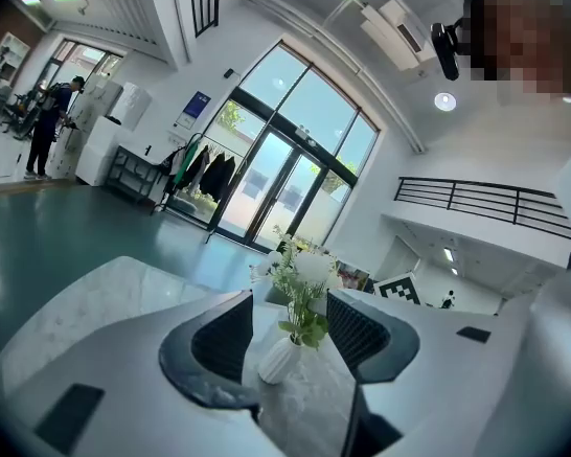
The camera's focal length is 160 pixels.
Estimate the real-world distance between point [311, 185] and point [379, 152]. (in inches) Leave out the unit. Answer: 89.2
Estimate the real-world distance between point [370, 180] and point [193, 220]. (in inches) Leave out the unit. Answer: 172.7
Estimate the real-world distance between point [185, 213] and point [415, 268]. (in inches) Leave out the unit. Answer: 346.8
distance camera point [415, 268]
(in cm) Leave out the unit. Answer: 594.4
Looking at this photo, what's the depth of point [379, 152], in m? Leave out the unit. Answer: 3.686
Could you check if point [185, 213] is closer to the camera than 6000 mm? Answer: Yes
